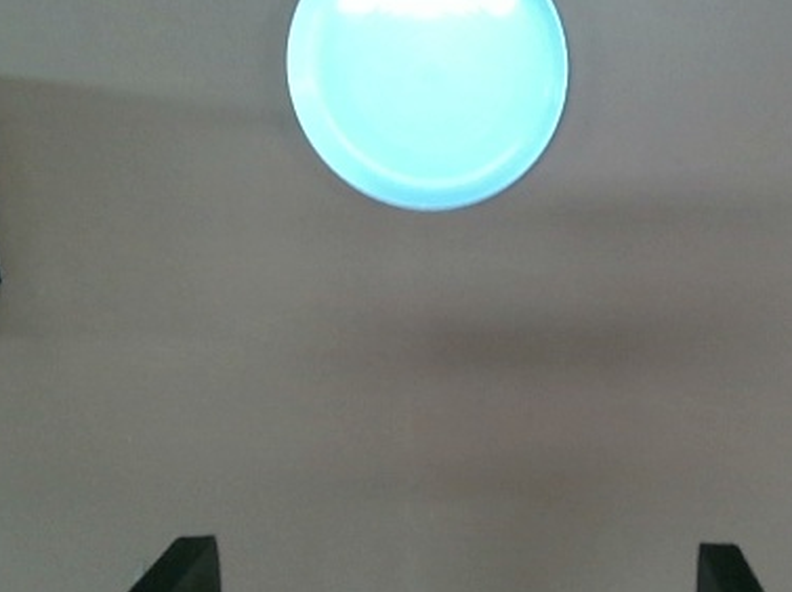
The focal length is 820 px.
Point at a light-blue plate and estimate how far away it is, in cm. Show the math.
Location: (427, 43)
Opposite edges: (288, 65), (566, 65)
Apparent size = 566 - 288 = 278 px
Actual size ≈ 18.6 cm
Distance = focal length · actual size / apparent size = 820 · 18.6 / 278 = 54.9 cm
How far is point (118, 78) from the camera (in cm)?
55.8
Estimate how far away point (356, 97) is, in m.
0.556
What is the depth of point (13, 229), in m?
0.586
